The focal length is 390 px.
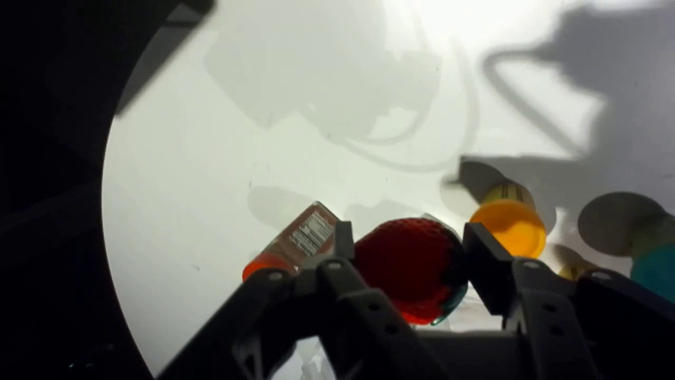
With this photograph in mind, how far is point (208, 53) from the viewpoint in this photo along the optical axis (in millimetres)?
373

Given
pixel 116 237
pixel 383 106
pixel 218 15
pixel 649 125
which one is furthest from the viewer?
pixel 116 237

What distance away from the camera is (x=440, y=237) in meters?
0.157

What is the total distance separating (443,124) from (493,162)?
4.9 centimetres

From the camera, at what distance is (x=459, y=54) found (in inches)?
11.15

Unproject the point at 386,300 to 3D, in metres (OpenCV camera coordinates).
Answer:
(0.012, 0.028, 0.100)

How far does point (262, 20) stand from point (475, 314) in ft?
1.057

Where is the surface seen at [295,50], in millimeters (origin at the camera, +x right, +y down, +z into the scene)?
(-38, -122, 335)

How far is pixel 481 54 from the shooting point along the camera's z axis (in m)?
0.277

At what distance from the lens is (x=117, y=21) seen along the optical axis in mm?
1403

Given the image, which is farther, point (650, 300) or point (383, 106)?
point (383, 106)

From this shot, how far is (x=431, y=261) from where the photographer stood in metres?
0.152

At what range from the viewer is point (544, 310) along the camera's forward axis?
95 millimetres

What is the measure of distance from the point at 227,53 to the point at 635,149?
1.108ft

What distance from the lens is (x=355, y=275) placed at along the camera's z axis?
0.120 m

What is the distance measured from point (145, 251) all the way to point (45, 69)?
1.605 meters

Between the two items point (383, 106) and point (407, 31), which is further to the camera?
point (383, 106)
